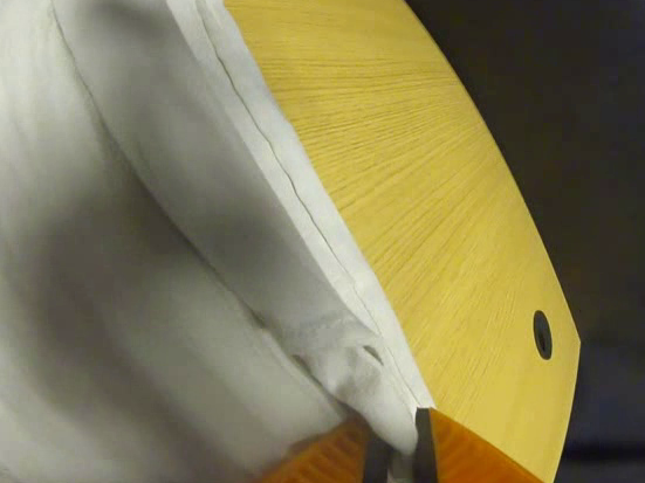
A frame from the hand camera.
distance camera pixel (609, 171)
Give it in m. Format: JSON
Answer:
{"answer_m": 0.313}
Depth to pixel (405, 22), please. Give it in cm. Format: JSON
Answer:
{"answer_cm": 34.9}
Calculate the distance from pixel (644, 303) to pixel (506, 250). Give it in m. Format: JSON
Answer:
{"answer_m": 0.260}
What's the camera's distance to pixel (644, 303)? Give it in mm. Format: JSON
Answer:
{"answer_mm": 352}
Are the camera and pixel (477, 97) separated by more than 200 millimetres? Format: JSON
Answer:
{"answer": true}
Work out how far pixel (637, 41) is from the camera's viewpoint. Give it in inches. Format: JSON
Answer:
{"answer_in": 8.2}
